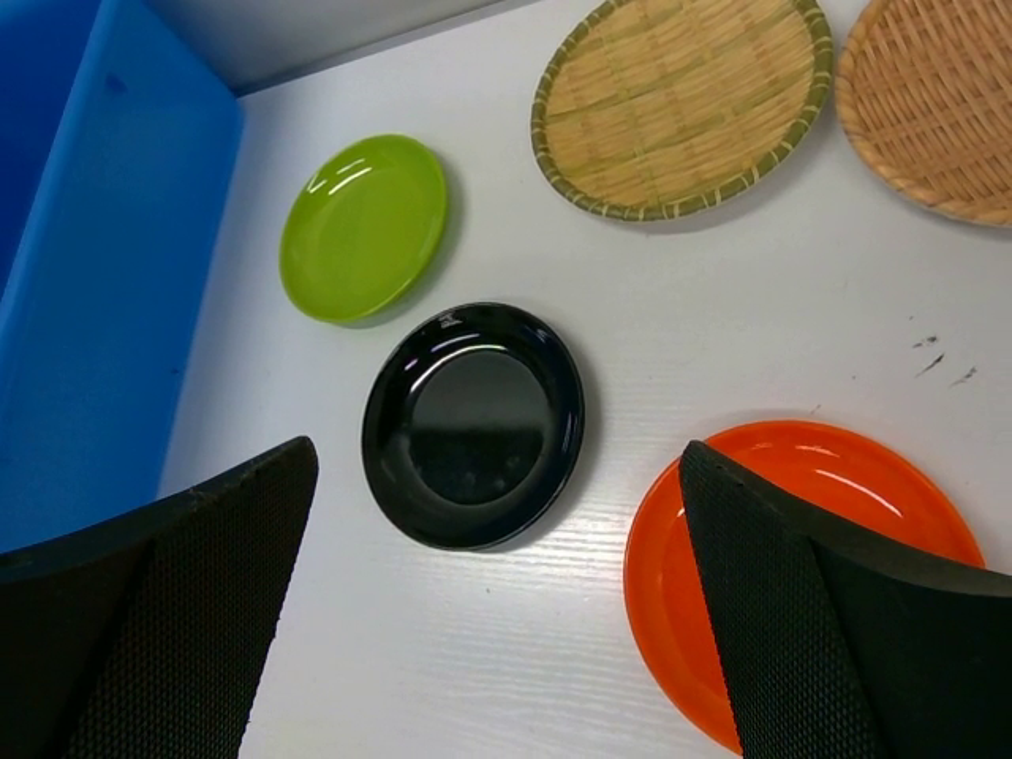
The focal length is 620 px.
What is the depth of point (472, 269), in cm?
42.0
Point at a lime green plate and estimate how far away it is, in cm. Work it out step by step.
Location: (364, 230)
Edges: (304, 312), (423, 146)
Apparent size = √((423 − 304)² + (312 − 146)²) = 204 px
Actual size ≈ 14.9 cm
Depth = focal length × actual size ÷ apparent size = 620 × 14.9 ÷ 204 = 45.3 cm
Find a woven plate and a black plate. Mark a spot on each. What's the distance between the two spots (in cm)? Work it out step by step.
Woven plate: pixel (672, 101), depth ≈ 38.1 cm
Black plate: pixel (472, 430), depth ≈ 37.8 cm
Gap in the image plane ≈ 23.7 cm
Depth gap = 38.1 − 37.8 = 0.3 cm
Straight-line distance = √(gap in the image plane² + depth gap²) = √(23.7² + 0.3²) = 23.7 cm
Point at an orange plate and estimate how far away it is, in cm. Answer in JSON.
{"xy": [827, 465], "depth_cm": 29.0}
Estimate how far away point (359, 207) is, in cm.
47.3
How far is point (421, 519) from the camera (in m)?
0.367
